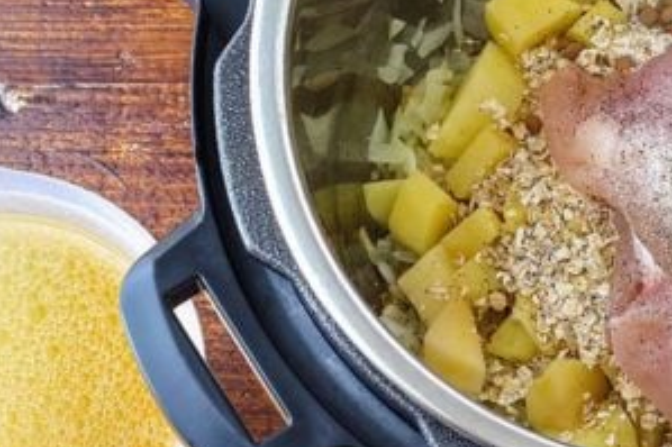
distance camera the black pot handle located at (201, 389)
Reply in plain English.
Answer:
The z-distance from the camera to the black pot handle located at (201, 389) is 69.8 centimeters.
Can you tell how far the yellow potato piece located at (475, 95) is from the camera? Reply in plain English.
Answer:
From the lens, the yellow potato piece located at (475, 95) is about 84.8 centimeters away.
Estimate the distance from the camera to pixel (643, 210). Reply in plain English.
Answer:
Pixel (643, 210) lies at roughly 80.9 centimeters from the camera.
Checking: how far is the black pot handle located at (201, 389) from the yellow potato piece located at (475, 95)? Reply in plain English.
Answer:
The yellow potato piece located at (475, 95) lies at a distance from the black pot handle located at (201, 389) of about 18.3 centimeters.
how far is it pixel (500, 171) to pixel (97, 10)
Reply in plain English.
Answer:
The distance from pixel (500, 171) to pixel (97, 10) is 16.0 centimeters.
the depth at pixel (97, 10)? Reply in plain English.
Answer:
Measured from the camera, pixel (97, 10) is 90.0 centimeters away.
